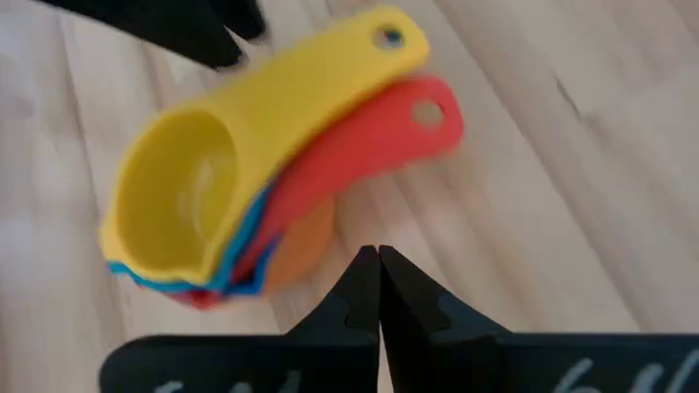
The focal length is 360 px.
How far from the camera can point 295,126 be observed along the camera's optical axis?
112 millimetres

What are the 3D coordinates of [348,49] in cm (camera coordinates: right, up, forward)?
(0.1, 5.0, 11.7)

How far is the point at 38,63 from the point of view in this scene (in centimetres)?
30.4

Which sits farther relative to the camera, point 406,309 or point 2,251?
point 2,251

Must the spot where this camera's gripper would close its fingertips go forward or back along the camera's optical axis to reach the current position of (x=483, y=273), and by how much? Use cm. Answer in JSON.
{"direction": "forward", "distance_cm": 4.0}

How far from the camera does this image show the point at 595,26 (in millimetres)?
145

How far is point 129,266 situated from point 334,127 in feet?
0.300

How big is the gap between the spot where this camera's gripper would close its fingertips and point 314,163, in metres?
0.038

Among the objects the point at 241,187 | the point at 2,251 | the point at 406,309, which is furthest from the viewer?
the point at 2,251

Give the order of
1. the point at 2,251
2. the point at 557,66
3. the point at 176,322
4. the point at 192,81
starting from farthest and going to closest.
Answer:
the point at 2,251 > the point at 192,81 > the point at 176,322 > the point at 557,66

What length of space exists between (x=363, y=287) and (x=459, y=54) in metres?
0.136

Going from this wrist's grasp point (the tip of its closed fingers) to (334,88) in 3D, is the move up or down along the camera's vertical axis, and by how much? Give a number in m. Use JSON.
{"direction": "up", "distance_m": 0.054}

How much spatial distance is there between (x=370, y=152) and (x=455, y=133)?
3.0 centimetres

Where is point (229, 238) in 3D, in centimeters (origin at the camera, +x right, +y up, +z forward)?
(-3.7, -1.3, 11.2)

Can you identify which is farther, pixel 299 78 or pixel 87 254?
pixel 87 254

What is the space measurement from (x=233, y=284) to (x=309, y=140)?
5.5 cm

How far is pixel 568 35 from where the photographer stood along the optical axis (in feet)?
0.487

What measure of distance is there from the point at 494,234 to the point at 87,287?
0.266 meters

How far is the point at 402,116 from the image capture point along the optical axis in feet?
0.384

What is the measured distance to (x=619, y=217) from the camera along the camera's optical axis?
0.134 m

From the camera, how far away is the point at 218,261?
11.3cm

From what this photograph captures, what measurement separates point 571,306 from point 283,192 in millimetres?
119

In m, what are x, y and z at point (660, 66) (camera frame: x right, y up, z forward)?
(0.122, 0.052, 0.135)

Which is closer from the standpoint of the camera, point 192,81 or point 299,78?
point 299,78

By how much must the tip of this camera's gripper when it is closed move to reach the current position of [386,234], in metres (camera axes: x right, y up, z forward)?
(0.008, 0.002, 0.059)

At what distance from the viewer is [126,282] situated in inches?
9.04

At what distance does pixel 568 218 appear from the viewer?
0.140m
